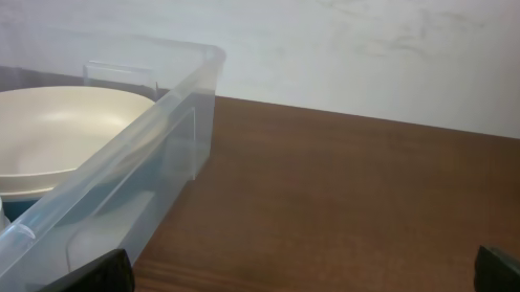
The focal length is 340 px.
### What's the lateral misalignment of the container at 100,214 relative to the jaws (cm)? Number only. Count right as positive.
-12.3

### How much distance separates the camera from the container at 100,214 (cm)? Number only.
21.2

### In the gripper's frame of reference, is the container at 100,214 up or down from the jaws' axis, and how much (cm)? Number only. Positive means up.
-5.8

